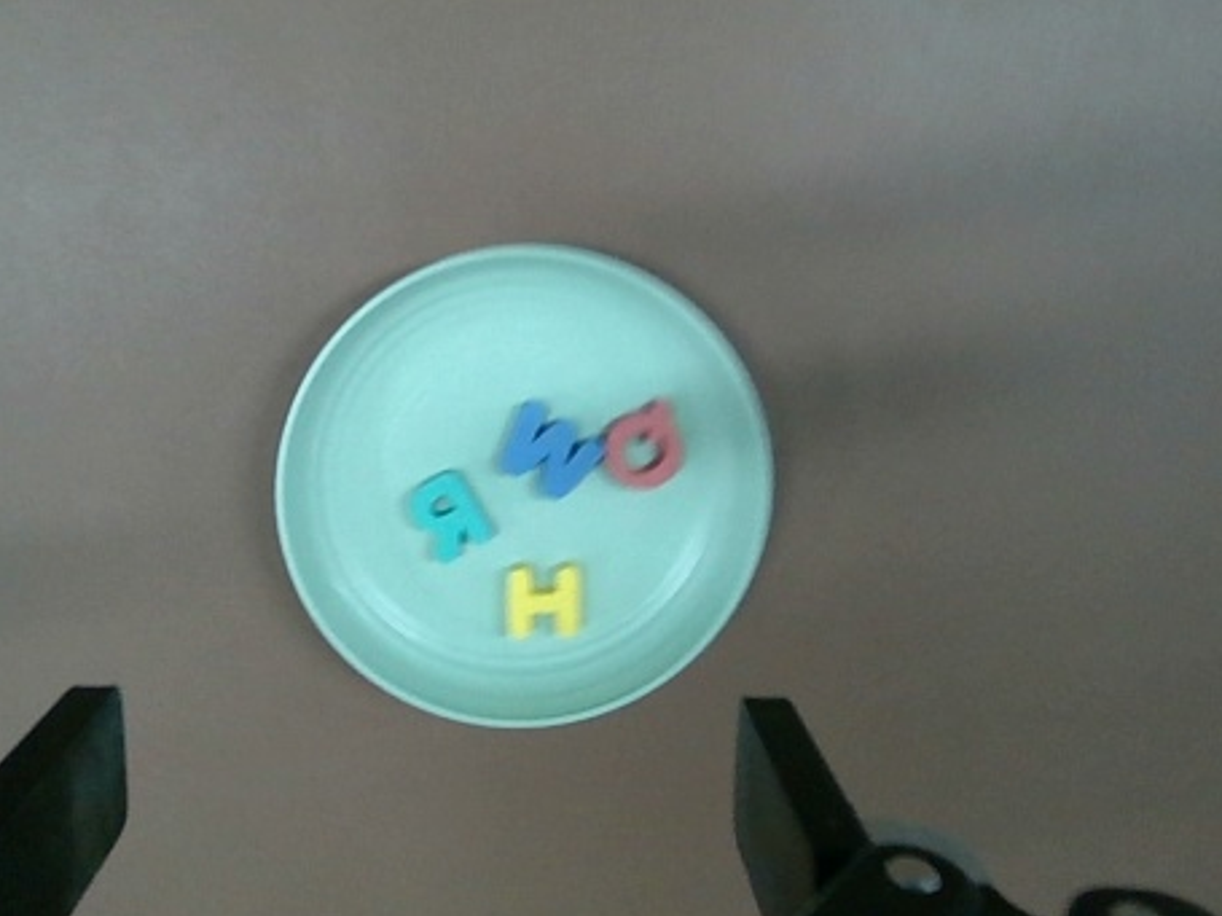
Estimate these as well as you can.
The plate at (525,460): how wide, in centimeters? Number only. 20.1
